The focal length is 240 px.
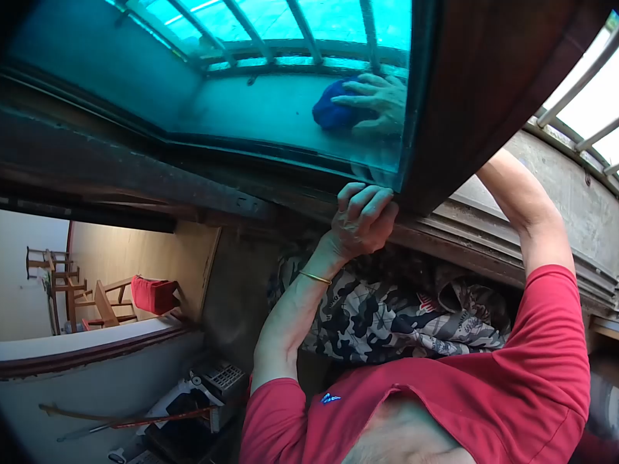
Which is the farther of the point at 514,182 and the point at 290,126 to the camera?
the point at 290,126

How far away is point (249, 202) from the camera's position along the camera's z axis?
0.35 metres

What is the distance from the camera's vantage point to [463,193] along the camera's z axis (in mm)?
314

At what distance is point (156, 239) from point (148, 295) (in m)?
0.55

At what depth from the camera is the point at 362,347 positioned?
442mm

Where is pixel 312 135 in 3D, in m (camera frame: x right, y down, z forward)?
(0.004, -0.162, 0.379)

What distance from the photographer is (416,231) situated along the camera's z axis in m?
0.34

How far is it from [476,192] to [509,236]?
3.56 inches

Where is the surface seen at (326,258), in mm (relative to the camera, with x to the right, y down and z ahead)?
(26, 42, 376)

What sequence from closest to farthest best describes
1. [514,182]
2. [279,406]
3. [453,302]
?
1. [514,182]
2. [279,406]
3. [453,302]

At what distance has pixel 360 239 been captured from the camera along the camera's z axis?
1.032 feet

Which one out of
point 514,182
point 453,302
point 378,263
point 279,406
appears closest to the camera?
point 514,182

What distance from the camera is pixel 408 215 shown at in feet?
1.09

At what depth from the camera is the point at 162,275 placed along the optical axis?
1709 mm

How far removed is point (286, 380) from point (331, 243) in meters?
0.22

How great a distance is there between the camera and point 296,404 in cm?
25.3

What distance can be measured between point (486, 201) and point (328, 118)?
29.0cm

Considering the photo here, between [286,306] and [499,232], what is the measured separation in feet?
1.17

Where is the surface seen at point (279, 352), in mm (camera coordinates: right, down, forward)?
(-48, 184, 331)

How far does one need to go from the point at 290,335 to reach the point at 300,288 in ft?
0.25

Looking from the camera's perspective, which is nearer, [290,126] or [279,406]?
[279,406]

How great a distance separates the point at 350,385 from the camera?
11.58 inches
